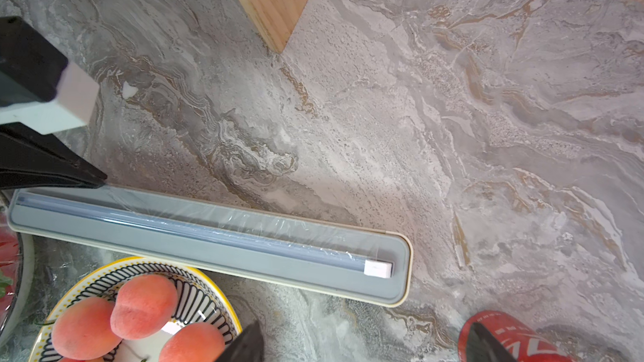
Q1. Someone facing the camera is told to glance toward the marble. With 12 o'clock straight ahead, should they glance nearer 3 o'clock or 9 o'clock?
A1. 9 o'clock

Q2. Suppose the marble gets flicked horizontally so it leaves the picture as soon as possible. Does it go left or right?
A2. right

